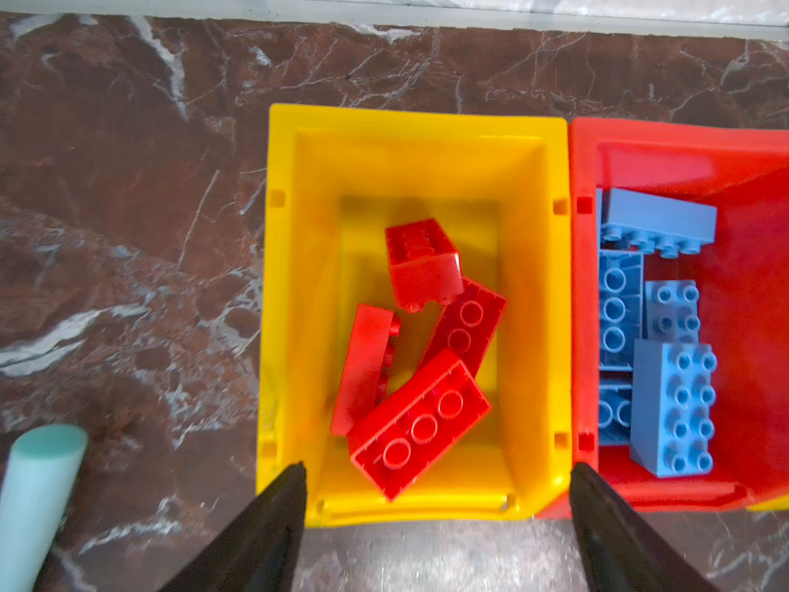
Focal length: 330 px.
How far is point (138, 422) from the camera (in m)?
0.193
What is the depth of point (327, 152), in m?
0.145
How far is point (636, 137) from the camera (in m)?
0.138
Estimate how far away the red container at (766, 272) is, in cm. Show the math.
Actual size ≈ 18.7 cm
Opposite edges: (705, 127), (709, 510)
Apparent size = √((709 - 705)² + (510 - 127)²) = 383 px
Distance from the camera = focal length × actual size / apparent size = 330 × 18.7 / 383 = 16.1 cm
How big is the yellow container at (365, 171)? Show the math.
Actual size ≈ 17.8 cm
Opposite edges: (411, 519), (426, 114)
Apparent size = √((426 - 411)² + (519 - 114)²) = 405 px
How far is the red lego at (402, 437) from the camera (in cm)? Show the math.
Actual size ≈ 6.4 cm
Opposite edges: (363, 472), (472, 377)
Apparent size = √((472 - 363)² + (472 - 377)²) = 145 px
Distance from the camera = focal length × actual size / apparent size = 330 × 6.4 / 145 = 14.6 cm
